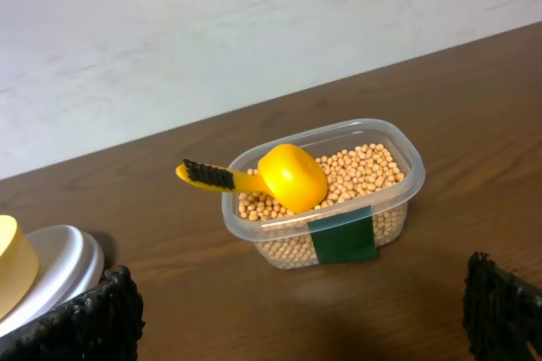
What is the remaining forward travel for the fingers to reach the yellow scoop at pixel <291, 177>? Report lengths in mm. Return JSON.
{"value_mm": 166}
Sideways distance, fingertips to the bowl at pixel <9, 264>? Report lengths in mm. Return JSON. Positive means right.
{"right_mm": -230}
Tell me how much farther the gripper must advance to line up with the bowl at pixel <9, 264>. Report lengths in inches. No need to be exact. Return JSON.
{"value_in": 5}
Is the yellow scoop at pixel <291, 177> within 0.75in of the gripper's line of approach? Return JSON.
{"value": false}
